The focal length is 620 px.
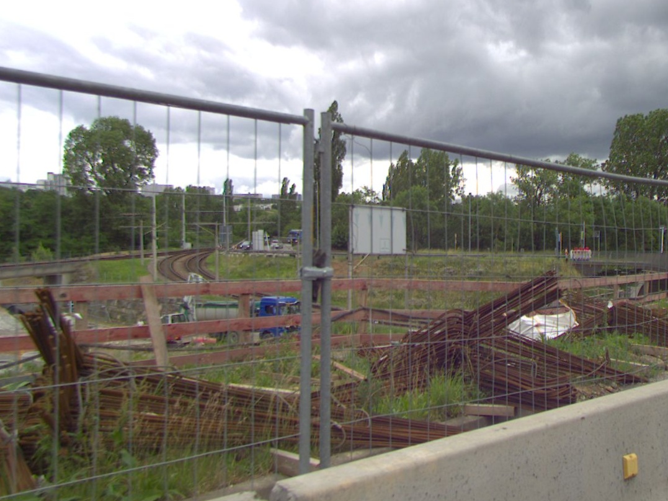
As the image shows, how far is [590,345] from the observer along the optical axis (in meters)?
8.05

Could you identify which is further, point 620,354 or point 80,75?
point 620,354

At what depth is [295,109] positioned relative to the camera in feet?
7.82

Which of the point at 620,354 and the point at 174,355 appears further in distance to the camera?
the point at 174,355

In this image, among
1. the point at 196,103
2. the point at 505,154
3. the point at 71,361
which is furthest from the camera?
the point at 71,361

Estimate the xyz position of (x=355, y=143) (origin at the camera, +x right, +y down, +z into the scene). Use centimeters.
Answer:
(10, -44, 264)

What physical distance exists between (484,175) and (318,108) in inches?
38.9

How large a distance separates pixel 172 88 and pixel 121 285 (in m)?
5.74

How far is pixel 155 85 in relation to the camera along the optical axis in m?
2.11

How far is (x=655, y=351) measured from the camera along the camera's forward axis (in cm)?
846

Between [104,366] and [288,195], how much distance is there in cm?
3738

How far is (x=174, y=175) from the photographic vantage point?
220 cm

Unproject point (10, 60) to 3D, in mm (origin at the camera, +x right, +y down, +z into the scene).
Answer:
(-901, -518, 1874)

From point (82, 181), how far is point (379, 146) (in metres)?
1.13

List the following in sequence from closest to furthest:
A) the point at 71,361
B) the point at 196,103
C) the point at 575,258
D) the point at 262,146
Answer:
the point at 196,103, the point at 262,146, the point at 71,361, the point at 575,258

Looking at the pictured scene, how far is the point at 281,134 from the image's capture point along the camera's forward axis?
2.46 m

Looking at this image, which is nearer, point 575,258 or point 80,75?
point 80,75

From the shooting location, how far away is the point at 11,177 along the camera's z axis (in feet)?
6.30

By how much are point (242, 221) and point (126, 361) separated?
133ft

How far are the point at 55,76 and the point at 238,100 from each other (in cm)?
58

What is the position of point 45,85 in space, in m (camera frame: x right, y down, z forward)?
(-0.88, -0.49, 2.03)

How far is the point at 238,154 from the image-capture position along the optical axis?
2309mm

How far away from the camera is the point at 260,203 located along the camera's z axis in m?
2.39
